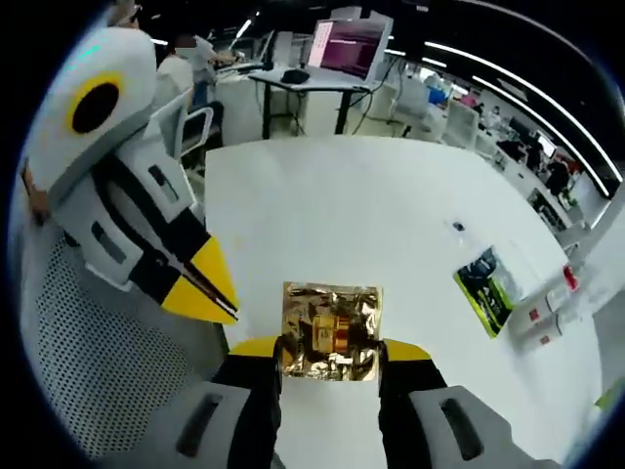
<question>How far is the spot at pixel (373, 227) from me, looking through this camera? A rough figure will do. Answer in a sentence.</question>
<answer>From where the picture was taken, the spot at pixel (373, 227) is about 0.28 m away.</answer>
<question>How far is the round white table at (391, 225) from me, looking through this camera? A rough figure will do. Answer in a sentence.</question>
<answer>From where the picture was taken, the round white table at (391, 225) is about 0.29 m away.</answer>
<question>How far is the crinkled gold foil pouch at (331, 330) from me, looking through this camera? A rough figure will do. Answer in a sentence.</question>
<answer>From where the picture was taken, the crinkled gold foil pouch at (331, 330) is about 0.12 m away.</answer>
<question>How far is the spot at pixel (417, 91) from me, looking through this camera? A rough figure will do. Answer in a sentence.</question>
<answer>From where the picture was taken, the spot at pixel (417, 91) is about 1.87 m away.</answer>
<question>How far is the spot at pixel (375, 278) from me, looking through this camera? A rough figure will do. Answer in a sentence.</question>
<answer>From where the picture was taken, the spot at pixel (375, 278) is about 0.23 m away.</answer>
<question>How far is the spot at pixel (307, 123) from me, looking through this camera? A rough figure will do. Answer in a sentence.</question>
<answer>From where the picture was taken, the spot at pixel (307, 123) is about 1.69 m away.</answer>
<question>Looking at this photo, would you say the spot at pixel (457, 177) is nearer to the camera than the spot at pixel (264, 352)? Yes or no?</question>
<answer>No</answer>
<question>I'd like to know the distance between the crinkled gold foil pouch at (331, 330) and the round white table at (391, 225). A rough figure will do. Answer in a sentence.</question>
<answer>The 3D distance between the crinkled gold foil pouch at (331, 330) and the round white table at (391, 225) comes to 0.21 m.</answer>
